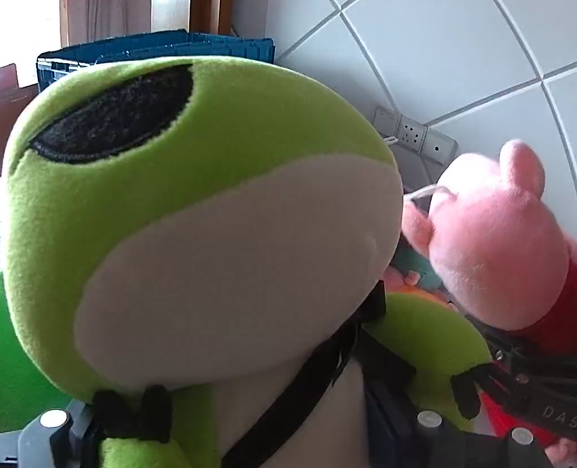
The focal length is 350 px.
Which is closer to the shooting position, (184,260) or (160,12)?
(184,260)

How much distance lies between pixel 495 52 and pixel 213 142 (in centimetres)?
91.0

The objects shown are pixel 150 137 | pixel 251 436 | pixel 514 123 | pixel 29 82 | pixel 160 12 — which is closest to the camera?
pixel 150 137

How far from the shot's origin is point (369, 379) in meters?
0.098

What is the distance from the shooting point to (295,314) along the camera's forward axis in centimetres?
8.2

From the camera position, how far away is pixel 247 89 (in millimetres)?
68

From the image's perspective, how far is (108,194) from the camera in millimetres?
57

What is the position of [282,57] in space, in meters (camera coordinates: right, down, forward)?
(-0.005, -0.615, 1.100)

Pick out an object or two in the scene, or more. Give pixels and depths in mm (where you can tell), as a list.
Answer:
- green frog plush [195, 228]: 63 mm
- dark blue crate [217, 48]: 777 mm
- pig plush [499, 251]

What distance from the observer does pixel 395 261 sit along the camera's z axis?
1.814 ft

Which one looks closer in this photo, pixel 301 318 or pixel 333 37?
pixel 301 318

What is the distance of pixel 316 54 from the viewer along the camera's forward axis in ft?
3.315

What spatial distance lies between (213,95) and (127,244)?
34 millimetres

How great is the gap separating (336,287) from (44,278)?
67mm

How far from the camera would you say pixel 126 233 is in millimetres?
59

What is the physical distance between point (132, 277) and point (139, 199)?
0.049ft

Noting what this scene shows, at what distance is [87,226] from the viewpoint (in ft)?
0.185

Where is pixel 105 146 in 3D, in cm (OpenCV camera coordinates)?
(-3.4, -1.8, 5.9)
